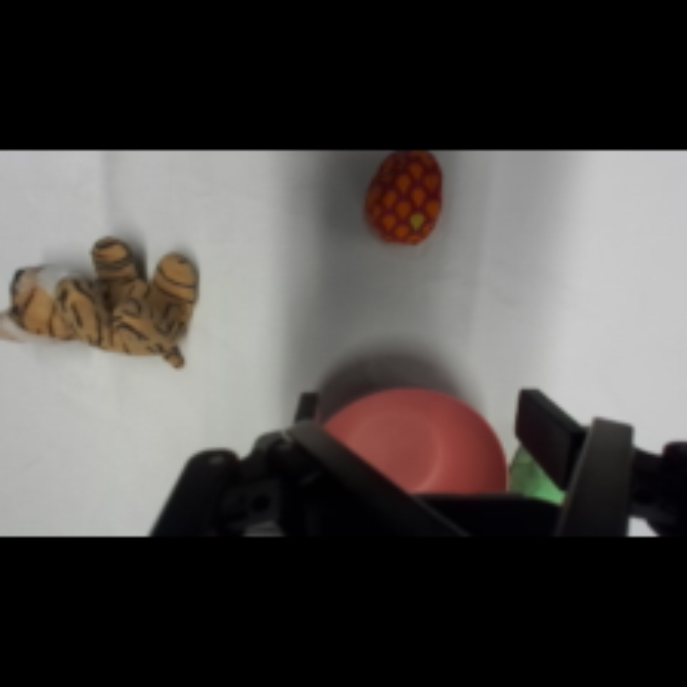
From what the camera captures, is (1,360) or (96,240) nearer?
(96,240)

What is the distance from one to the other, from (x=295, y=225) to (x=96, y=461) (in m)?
0.290

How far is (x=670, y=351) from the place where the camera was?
14.11 inches

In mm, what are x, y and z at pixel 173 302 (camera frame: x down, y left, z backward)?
(-38, 143, -309)

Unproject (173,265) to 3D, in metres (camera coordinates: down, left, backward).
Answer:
(-0.067, 0.137, -0.297)

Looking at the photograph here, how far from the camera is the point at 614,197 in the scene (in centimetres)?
32.9

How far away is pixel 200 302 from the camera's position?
12.92 inches

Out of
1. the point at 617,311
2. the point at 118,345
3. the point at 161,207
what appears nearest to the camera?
the point at 118,345

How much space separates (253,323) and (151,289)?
0.085 meters

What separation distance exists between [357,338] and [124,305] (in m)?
0.186

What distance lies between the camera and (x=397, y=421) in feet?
1.151

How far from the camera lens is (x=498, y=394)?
0.359 meters

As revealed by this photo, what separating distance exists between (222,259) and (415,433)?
0.238 meters

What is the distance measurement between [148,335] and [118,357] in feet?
0.324

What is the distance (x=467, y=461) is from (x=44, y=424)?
39.2 centimetres

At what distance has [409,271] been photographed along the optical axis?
33.3 centimetres

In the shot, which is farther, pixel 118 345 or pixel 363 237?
pixel 363 237

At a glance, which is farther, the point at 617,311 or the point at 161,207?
the point at 617,311

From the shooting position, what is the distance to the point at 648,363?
360mm

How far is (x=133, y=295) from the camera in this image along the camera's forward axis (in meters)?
0.295

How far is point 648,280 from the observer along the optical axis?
1.130 ft

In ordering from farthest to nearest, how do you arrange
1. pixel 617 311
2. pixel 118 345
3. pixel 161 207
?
1. pixel 617 311
2. pixel 161 207
3. pixel 118 345

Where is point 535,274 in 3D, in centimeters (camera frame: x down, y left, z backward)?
(-6.7, -17.4, -33.9)
